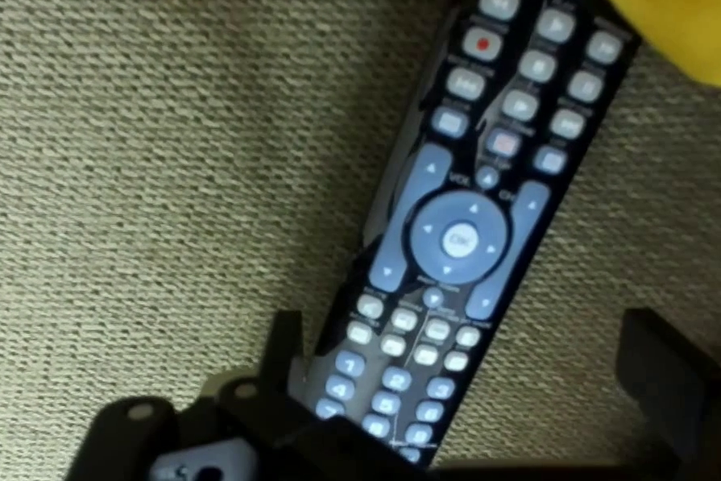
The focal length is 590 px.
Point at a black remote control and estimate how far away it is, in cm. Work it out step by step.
Position in the image: (428, 311)
Endpoints: (388, 159), (542, 237)
Size in the image = sqrt((542 - 388)**2 + (237 - 159)**2) = 173 px
Physical size ~ 4.7 cm
Depth = focal length * physical size / size in the image = 590 * 4.7 / 173 = 16.0 cm
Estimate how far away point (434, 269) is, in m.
0.164
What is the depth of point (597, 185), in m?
0.174
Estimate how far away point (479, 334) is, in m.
0.172
